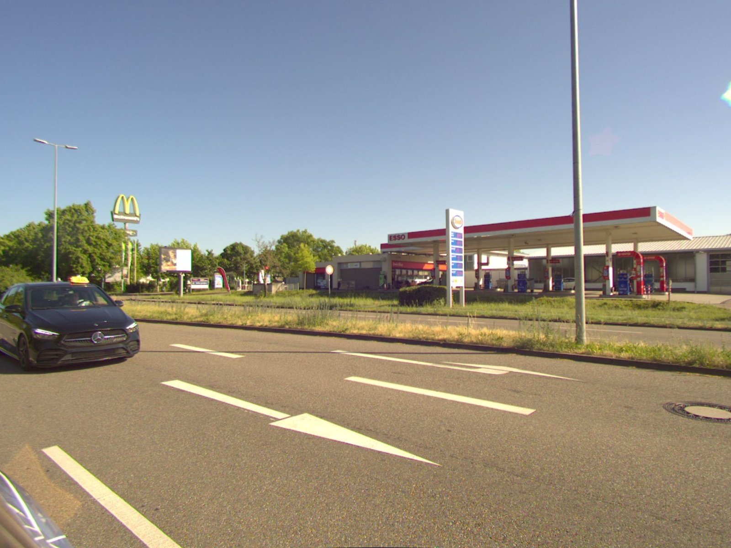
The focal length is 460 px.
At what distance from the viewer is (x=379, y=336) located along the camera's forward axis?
11.3m

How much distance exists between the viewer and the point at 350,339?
11547 mm

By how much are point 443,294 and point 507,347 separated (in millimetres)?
22417

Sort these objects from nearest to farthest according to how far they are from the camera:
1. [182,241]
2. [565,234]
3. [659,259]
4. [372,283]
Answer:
[565,234]
[659,259]
[372,283]
[182,241]

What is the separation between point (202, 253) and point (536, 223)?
50.3 meters

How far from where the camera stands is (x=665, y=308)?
83.3ft

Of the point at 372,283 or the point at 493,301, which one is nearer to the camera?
the point at 493,301

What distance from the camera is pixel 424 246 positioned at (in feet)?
150

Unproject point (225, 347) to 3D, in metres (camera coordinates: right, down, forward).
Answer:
(-3.18, 1.62, 10.54)

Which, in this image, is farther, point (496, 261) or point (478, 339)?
point (496, 261)

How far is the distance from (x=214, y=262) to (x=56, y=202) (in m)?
40.3

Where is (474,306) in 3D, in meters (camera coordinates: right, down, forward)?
(6.91, 2.00, 28.73)

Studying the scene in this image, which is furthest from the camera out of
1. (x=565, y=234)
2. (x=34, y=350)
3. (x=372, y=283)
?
(x=372, y=283)

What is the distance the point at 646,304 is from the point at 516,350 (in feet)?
72.7

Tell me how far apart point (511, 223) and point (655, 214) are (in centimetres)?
1000

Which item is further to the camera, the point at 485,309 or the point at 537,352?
the point at 485,309

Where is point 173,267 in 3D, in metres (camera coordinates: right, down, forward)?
(-22.31, -0.72, 54.00)

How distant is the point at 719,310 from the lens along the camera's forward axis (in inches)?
937

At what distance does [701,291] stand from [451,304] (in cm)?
3341

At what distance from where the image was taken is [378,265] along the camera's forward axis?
55.0m

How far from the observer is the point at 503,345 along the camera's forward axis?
30.2 feet

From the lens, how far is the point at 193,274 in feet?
224

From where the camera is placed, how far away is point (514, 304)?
104 feet
